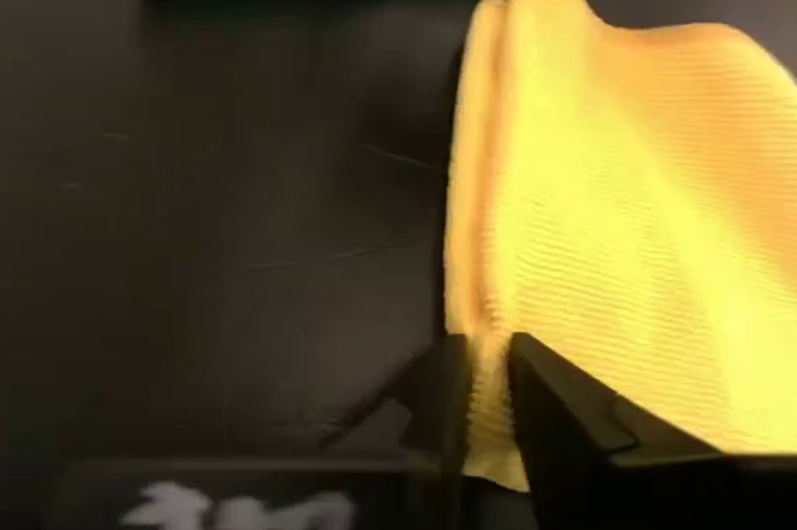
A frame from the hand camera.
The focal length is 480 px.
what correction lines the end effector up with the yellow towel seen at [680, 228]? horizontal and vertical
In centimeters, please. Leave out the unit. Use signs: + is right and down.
5.9, -1.8
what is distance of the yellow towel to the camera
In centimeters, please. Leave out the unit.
13.9
